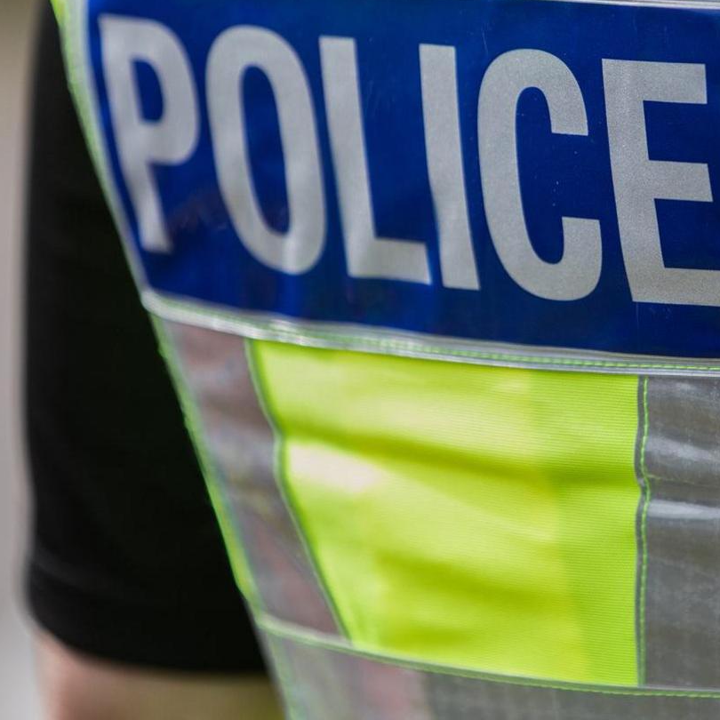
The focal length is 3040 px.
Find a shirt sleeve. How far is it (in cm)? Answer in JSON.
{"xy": [108, 435], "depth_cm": 115.2}
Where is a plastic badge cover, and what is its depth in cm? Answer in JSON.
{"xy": [439, 161], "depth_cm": 94.4}
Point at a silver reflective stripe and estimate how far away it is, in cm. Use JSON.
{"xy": [486, 695], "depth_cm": 100.5}
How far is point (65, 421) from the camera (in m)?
1.154
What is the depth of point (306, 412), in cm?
101.3
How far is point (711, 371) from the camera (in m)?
0.921
